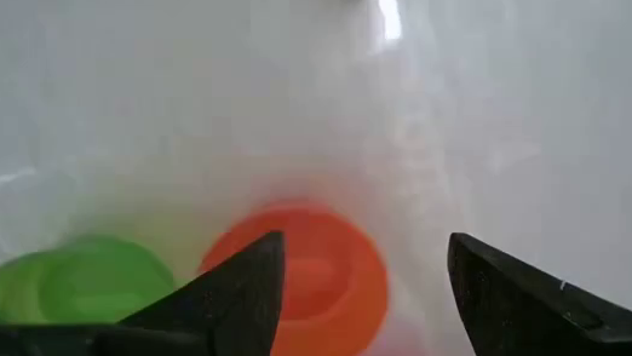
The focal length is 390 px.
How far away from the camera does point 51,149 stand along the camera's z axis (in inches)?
10.20

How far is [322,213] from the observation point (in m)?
0.284

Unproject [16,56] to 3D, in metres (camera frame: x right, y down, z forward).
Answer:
(-0.181, -0.074, 0.243)

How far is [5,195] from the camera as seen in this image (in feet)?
0.871

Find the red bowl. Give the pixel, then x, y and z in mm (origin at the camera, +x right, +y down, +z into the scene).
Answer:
[305,288], at (-7, 83, 291)

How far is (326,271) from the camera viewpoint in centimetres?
28.9

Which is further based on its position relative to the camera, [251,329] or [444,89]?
[444,89]

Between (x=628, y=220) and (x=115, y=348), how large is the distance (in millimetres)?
387

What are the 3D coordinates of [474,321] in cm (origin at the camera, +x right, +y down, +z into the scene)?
(3.7, 3.3, 8.8)

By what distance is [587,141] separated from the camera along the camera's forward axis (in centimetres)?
28.5

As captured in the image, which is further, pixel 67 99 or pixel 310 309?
pixel 310 309

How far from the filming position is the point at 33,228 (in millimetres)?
273

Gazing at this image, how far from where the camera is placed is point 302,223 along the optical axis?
0.283 metres

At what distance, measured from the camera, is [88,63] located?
247 mm

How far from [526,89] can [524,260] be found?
0.454 feet

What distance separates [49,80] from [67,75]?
1.2cm

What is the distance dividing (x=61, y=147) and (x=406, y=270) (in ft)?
0.848
